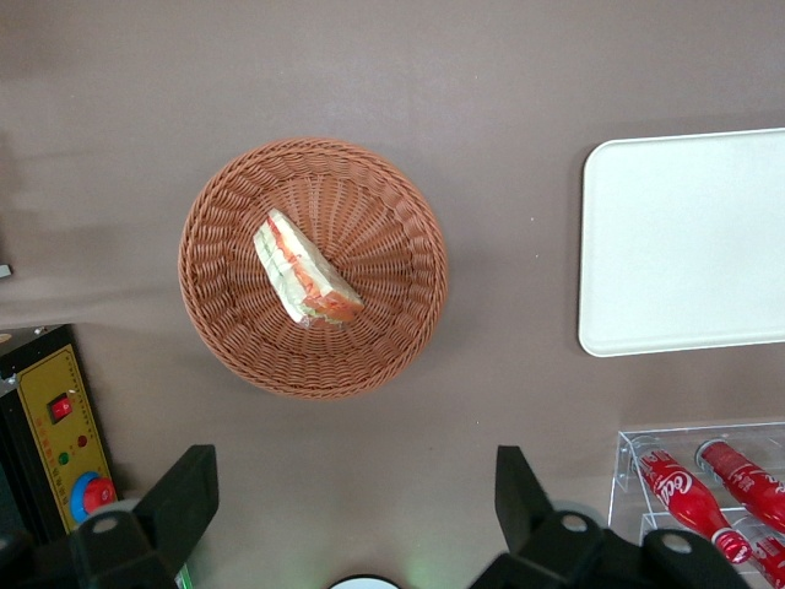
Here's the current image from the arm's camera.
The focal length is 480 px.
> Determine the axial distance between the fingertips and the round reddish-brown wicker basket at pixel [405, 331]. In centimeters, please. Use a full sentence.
Along the tool axis, the round reddish-brown wicker basket at pixel [405, 331] sits beyond the tool tip by 39.4 cm.
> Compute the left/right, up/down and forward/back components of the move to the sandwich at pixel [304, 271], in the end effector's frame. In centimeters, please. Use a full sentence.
The hand-frame displacement from the fingertips to the sandwich at pixel [304, 271] is 7.6 cm left, 2.9 cm up and 31.4 cm forward.
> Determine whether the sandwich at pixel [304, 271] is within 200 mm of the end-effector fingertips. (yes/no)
No.
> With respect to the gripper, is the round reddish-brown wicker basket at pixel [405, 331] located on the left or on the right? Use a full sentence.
Aligning the TCP with the round reddish-brown wicker basket at pixel [405, 331] requires a shift to the right.
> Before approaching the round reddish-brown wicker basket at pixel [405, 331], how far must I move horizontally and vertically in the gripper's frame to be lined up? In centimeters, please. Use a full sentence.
Aligning the claw with the round reddish-brown wicker basket at pixel [405, 331] in the tool frame takes 2.6 cm right and 5.0 cm down.
